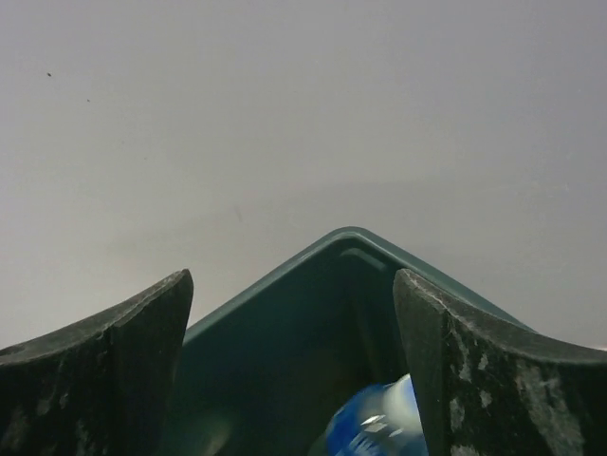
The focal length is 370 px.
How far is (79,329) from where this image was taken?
0.090m

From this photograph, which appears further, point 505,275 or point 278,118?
point 505,275

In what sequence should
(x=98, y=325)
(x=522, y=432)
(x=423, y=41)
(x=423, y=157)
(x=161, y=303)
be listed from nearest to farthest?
(x=522, y=432), (x=98, y=325), (x=161, y=303), (x=423, y=41), (x=423, y=157)

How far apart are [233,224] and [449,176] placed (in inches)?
8.54

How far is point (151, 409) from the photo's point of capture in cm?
10.9

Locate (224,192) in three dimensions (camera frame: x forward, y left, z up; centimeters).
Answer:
(36.1, 8.0, 3.7)

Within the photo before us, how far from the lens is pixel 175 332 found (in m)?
0.130

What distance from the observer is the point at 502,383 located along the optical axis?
0.067 metres

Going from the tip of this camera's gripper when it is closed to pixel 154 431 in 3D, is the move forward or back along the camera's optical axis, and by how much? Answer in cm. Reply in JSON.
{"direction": "back", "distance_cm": 3.8}

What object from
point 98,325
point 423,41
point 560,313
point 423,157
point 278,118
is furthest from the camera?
point 560,313

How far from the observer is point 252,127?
1.026ft

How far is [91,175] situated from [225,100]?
0.158m

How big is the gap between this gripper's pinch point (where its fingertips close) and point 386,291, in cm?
15.6

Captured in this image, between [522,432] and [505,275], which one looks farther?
[505,275]

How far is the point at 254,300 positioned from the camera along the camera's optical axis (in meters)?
0.270

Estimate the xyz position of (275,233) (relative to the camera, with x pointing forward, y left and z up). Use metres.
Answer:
(0.396, 0.033, -0.003)

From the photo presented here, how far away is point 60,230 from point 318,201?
0.931 feet

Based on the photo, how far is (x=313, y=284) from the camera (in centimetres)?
29.5

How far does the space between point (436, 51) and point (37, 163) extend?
0.360 meters

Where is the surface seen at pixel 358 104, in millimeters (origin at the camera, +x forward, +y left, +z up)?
(296, -41, 101)

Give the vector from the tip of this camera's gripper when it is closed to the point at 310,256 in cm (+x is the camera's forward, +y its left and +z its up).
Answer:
(13.3, -0.9, 0.0)

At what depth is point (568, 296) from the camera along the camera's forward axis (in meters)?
0.445

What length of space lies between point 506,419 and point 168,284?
10.5cm

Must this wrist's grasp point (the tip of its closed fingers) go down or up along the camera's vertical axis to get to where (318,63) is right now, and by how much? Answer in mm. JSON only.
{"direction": "up", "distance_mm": 144}

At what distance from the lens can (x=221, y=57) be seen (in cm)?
27.4

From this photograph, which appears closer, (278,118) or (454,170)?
(278,118)

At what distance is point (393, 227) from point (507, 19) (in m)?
0.200
